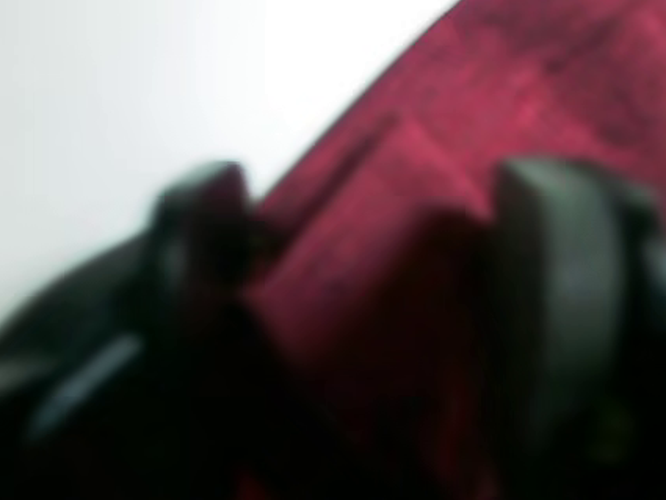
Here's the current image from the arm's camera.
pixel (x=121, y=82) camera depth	139 millimetres
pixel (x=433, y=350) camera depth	129 millimetres
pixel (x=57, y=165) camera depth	135 millimetres
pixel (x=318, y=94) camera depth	148 millimetres
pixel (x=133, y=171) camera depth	137 millimetres
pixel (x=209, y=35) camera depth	144 millimetres
